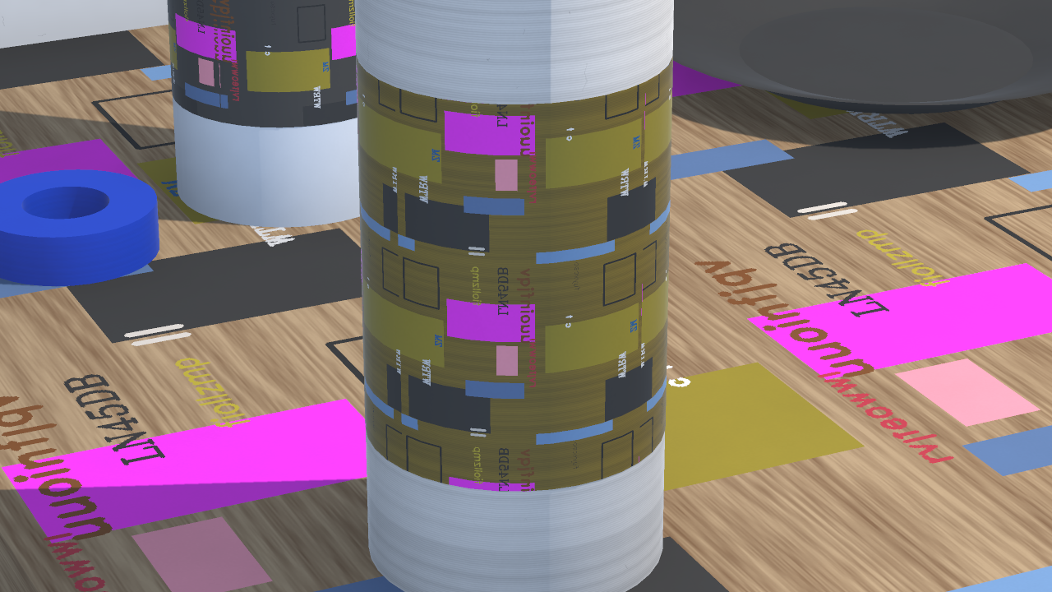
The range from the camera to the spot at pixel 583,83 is 77.4 cm.
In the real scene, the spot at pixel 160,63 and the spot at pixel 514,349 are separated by 50.9 cm, point to point.
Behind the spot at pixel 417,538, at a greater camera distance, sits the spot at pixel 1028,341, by 17.0 cm.
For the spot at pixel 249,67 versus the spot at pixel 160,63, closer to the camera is the spot at pixel 249,67.
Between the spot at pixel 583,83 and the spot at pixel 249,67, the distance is 32.5 cm.
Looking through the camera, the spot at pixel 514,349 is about 80.1 cm away.
